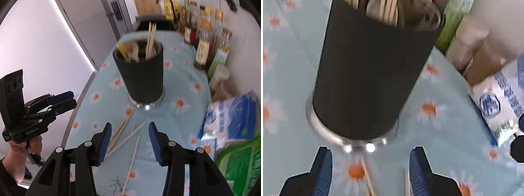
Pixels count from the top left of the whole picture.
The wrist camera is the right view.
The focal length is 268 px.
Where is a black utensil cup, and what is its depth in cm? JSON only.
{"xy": [371, 68], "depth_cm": 22.8}
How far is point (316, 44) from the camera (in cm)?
42.5
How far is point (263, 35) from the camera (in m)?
0.407
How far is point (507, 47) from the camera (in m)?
0.434
